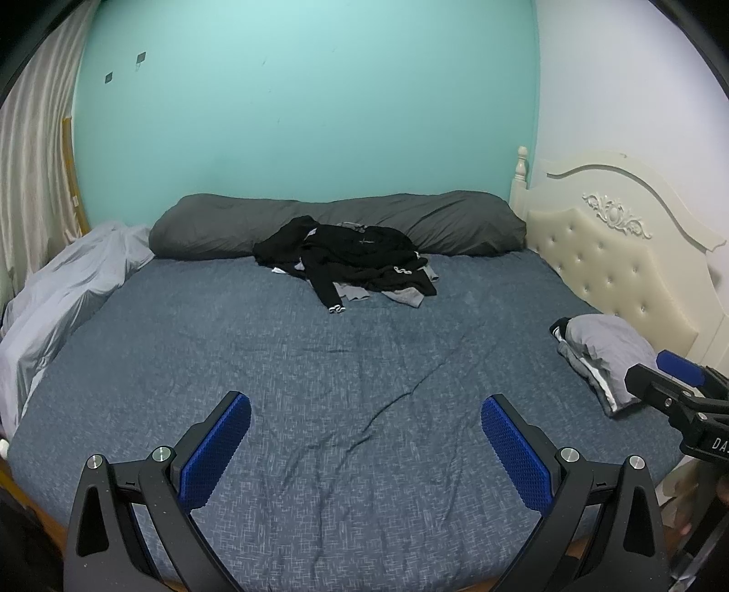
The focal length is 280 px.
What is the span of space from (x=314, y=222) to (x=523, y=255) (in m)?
1.005

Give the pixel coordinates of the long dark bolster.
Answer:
(337,223)

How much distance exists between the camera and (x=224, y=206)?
1.133 m

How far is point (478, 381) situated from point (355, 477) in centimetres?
37.9

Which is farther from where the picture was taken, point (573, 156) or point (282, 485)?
point (573, 156)

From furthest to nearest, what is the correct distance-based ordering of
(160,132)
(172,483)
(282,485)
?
(160,132) → (282,485) → (172,483)

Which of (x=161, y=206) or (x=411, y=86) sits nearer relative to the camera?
(x=411, y=86)

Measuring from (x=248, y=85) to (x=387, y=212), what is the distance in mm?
982

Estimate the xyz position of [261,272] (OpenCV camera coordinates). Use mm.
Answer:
(-401, -146, 1023)

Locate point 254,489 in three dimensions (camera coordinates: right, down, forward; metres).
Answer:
(-0.192, 0.309, 0.382)

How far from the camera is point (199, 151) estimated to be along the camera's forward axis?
109.9cm

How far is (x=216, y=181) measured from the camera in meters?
1.205

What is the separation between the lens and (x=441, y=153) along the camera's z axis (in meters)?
1.261

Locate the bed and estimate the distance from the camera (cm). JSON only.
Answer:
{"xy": [318, 387], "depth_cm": 59.7}

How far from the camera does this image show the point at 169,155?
1066 mm

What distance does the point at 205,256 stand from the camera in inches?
41.93

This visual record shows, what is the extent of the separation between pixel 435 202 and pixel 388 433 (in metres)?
1.090

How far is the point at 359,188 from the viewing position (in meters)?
1.328

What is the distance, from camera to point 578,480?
0.164ft
